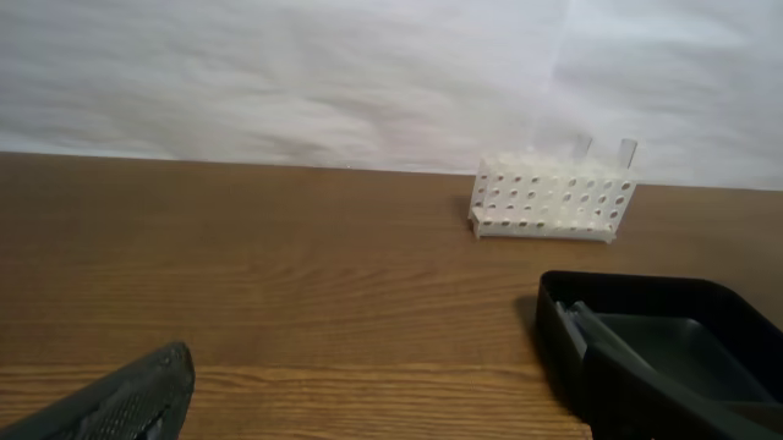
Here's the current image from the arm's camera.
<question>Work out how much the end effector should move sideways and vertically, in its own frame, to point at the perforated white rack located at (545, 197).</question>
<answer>0.17m right and 0.11m down</answer>
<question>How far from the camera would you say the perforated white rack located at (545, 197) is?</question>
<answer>approximately 0.47m</answer>
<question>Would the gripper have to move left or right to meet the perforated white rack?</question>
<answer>right</answer>
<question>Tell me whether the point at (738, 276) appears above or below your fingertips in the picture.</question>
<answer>above</answer>
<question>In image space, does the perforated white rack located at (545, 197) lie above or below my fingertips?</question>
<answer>above</answer>
